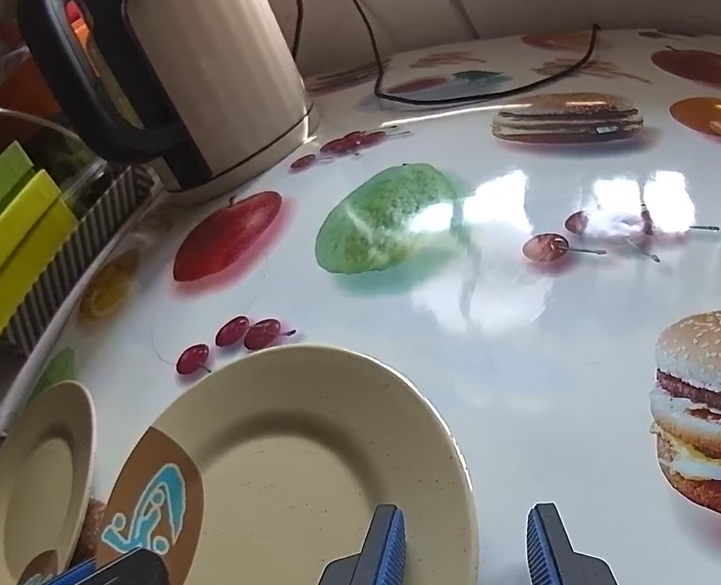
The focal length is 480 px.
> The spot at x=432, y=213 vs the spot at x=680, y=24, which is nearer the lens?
the spot at x=432, y=213
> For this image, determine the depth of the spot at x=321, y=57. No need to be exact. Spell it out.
fifty-two centimetres
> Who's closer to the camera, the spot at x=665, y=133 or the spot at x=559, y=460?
the spot at x=559, y=460
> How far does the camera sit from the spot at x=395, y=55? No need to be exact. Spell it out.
forty-eight centimetres
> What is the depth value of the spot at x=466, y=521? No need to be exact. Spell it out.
eleven centimetres
